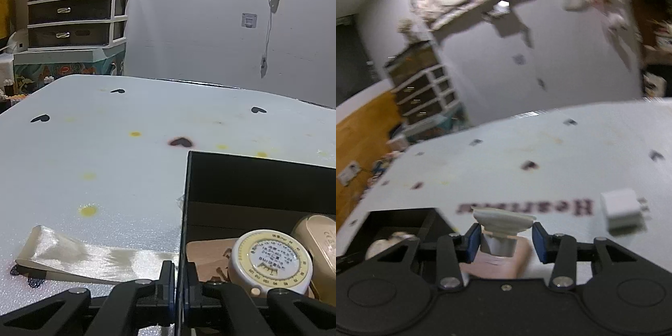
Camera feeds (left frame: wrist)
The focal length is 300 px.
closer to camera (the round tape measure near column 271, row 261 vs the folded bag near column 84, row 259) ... round tape measure
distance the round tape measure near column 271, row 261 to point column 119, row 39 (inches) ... 40.5
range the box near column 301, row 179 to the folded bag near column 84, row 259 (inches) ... 6.5
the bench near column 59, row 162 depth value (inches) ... 12.1
